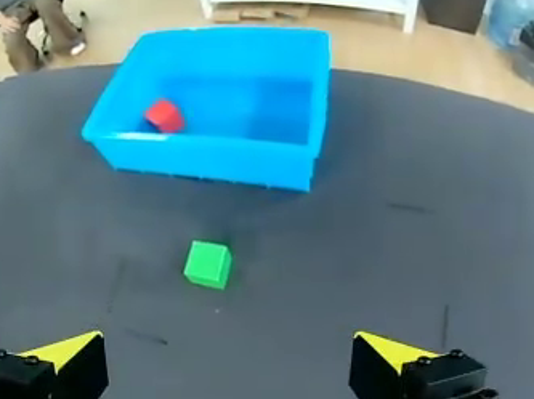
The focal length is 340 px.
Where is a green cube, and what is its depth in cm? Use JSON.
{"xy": [210, 260], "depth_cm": 27.3}
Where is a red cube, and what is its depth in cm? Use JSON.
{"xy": [164, 112], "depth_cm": 34.7}
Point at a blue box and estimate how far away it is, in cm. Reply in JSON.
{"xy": [249, 87], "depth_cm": 38.3}
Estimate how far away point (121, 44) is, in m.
1.717
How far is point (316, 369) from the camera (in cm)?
25.0
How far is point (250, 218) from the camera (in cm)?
31.6
